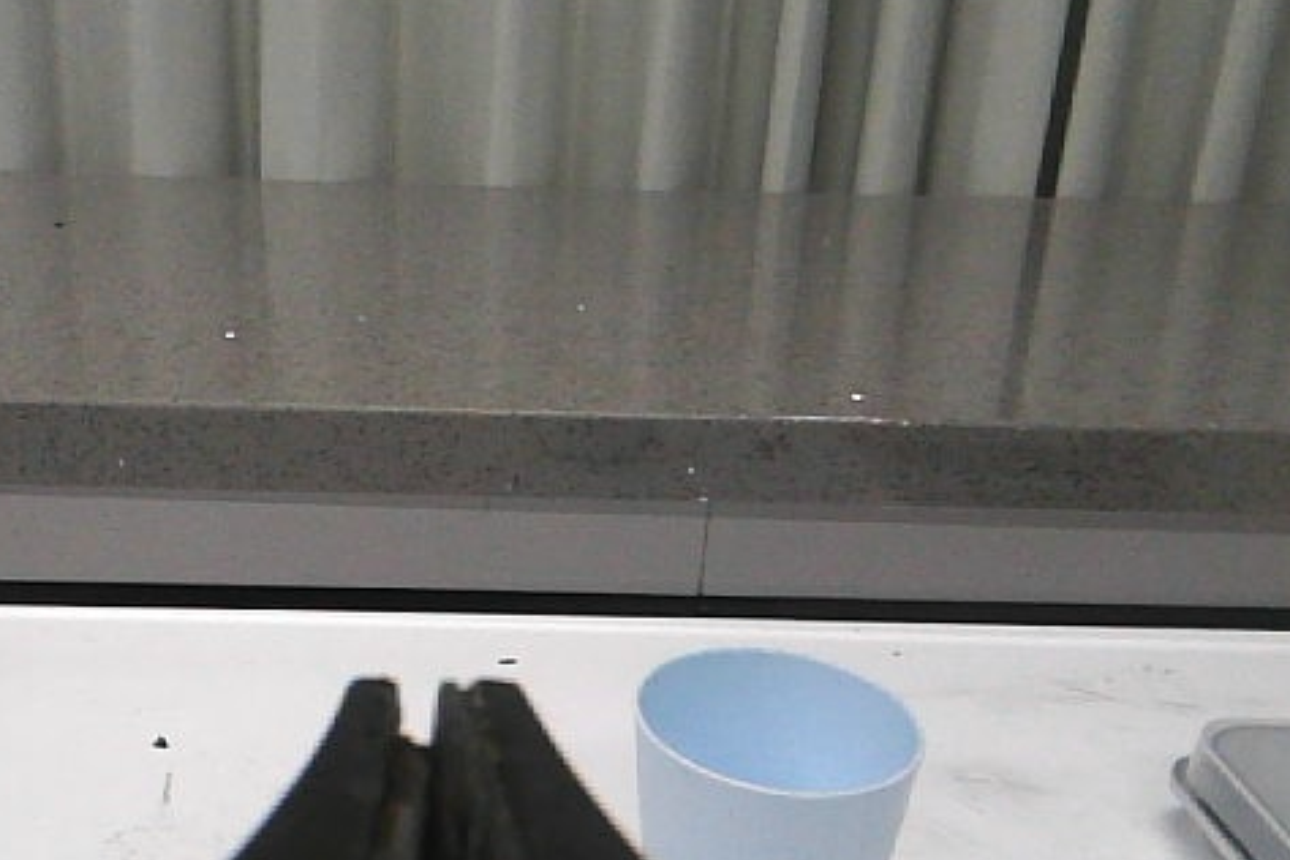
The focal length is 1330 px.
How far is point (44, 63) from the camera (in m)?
1.120
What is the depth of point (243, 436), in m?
0.573
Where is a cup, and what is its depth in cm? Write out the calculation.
Position in the image: (774, 815)
Opposite edges: (638, 777), (892, 859)
Span in the image = sqrt((892 - 638)^2 + (859 - 777)^2) = 267 px
Real span: about 6.8 cm
Depth = focal length * real span / span in the image = 1330 * 6.8 / 267 = 33.9 cm
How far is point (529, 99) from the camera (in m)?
1.135
